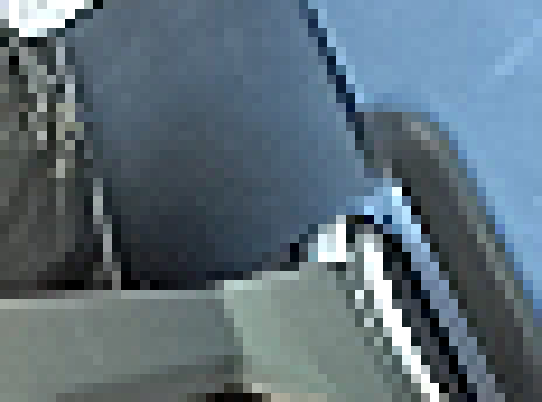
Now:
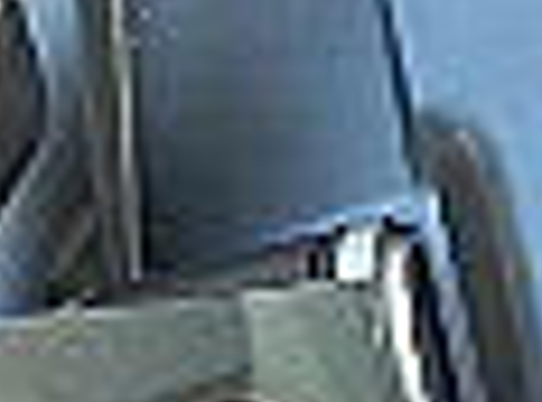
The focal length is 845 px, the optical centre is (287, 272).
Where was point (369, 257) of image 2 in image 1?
[341, 246]
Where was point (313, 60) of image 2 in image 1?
[258, 93]
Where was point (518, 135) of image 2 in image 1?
[464, 113]
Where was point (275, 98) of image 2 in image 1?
[230, 136]
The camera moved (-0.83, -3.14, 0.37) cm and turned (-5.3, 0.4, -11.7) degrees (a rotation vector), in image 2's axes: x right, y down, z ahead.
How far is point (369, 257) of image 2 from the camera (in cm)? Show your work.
In image 1: (341, 246)
Lens distortion: small
Corrected for the turn = (341, 246) rotated by (5.3, -0.4, 11.7) degrees = (348, 179)
Disparity in y = 179 - 257 = -78 px
Pixels from centre = 179 - 272 = -93 px
Depth = (focal length * move down - pixels from centre * move ahead) / disparity = (845 * (-3.14) - (-93) * 0.37) / (-78) = (-2653.3 - (-34.41)) / (-78) = -2618.89 / (-78) = 33.6 cm
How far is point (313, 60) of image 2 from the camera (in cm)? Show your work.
In image 1: (258, 93)
Lens distortion: small
Corrected for the turn = (258, 93) rotated by (5.3, -0.4, 11.7) degrees = (297, 7)
Disparity in y = 7 - 60 = -53 px
Pixels from centre = 7 - 272 = -265 px
Depth = (focal length * move down - pixels from centre * move ahead) / disparity = (845 * (-3.14) - (-265) * 0.37) / (-53) = (-2653.3 - (-98.05)) / (-53) = -2555.25 / (-53) = 48.2 cm
